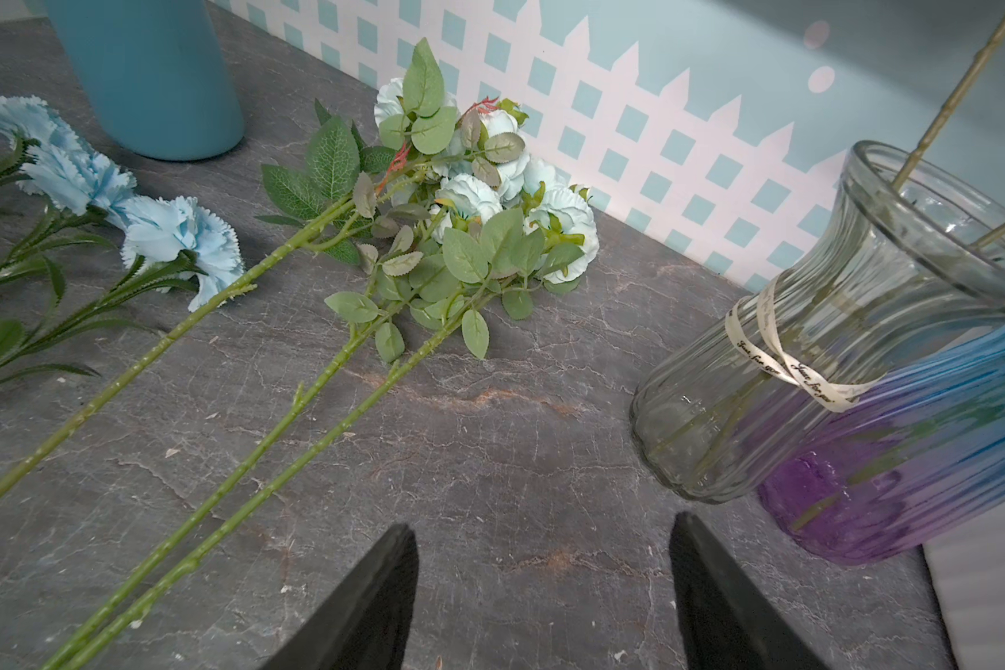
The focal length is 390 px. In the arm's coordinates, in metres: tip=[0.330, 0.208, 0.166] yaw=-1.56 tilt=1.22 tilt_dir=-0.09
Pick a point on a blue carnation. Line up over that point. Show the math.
Blue carnation: pixel (164, 226)
Where the gripper would land: (457, 639)
Gap right in the picture ≈ -0.218 m
Gap up in the picture ≈ 0.179 m
Picture right, in the arm's axes = (cos(yaw), sin(yaw)) = (cos(-1.56), sin(-1.56)) = (0.011, -1.000)
Picture up, in the arm's axes = (-sin(yaw), cos(yaw)) = (1.000, 0.011)
Move = gap right * picture right + gap up * picture up = -0.218 * (0.011, -1.000) + 0.179 * (1.000, 0.011) = (0.177, 0.220) m
New position = tip + move = (0.330, 0.208) + (0.177, 0.220) = (0.507, 0.428) m
Distance to move = sqrt(0.177^2 + 0.220^2) = 0.282 m
Lined up already (within 0.02 m)? 0.282 >= 0.02, so no
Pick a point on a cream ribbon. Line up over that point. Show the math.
Cream ribbon: pixel (839, 396)
Where the gripper would land: (457, 639)
Gap right in the picture ≈ 0.167 m
Gap up in the picture ≈ 0.088 m
Picture right, in the arm's axes = (cos(yaw), sin(yaw)) = (cos(-1.56), sin(-1.56)) = (0.011, -1.000)
Picture up, in the arm's axes = (-sin(yaw), cos(yaw)) = (1.000, 0.011)
Move = gap right * picture right + gap up * picture up = 0.167 * (0.011, -1.000) + 0.088 * (1.000, 0.011) = (0.090, -0.166) m
New position = tip + move = (0.330, 0.208) + (0.090, -0.166) = (0.420, 0.042) m
Distance to move = sqrt(0.090^2 + (-0.166)^2) = 0.189 m
Lined up already (within 0.02 m)? 0.189 >= 0.02, so no
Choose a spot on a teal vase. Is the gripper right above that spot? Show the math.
Teal vase: pixel (141, 49)
Where the gripper would land: (457, 639)
Gap right in the picture ≈ -0.288 m
Gap up in the picture ≈ 0.300 m
Picture right, in the arm's axes = (cos(yaw), sin(yaw)) = (cos(-1.56), sin(-1.56)) = (0.011, -1.000)
Picture up, in the arm's axes = (-sin(yaw), cos(yaw)) = (1.000, 0.011)
Move = gap right * picture right + gap up * picture up = -0.288 * (0.011, -1.000) + 0.300 * (1.000, 0.011) = (0.297, 0.291) m
New position = tip + move = (0.330, 0.208) + (0.297, 0.291) = (0.627, 0.499) m
Distance to move = sqrt(0.297^2 + 0.291^2) = 0.416 m
Lined up (within 0.02 m)? 0.416 >= 0.02, so no
